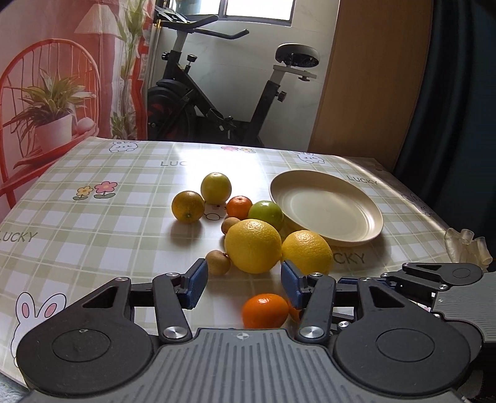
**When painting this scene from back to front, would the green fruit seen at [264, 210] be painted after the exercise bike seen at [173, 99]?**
yes

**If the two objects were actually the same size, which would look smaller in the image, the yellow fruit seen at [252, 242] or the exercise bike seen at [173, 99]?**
the exercise bike

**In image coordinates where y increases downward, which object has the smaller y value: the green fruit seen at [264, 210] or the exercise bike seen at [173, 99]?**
the exercise bike

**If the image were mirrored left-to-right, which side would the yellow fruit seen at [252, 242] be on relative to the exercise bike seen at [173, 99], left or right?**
left

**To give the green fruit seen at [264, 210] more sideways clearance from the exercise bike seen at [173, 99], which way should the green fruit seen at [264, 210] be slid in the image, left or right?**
right

